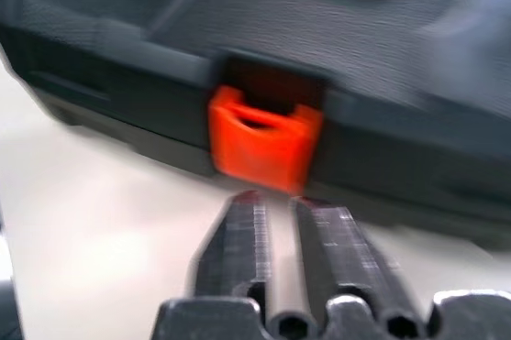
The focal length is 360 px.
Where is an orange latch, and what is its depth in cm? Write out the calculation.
Location: (262, 148)
Opposite edges: (209, 123), (312, 153)
Size in pixels = sqrt((312 - 209)**2 + (153 - 123)**2) = 107 px
Real size ~ 3.4 cm
Distance = focal length * real size / size in pixels = 360 * 3.4 / 107 = 11.4 cm
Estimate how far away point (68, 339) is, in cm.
12.6
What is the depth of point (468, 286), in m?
0.12
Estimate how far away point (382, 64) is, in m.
0.10
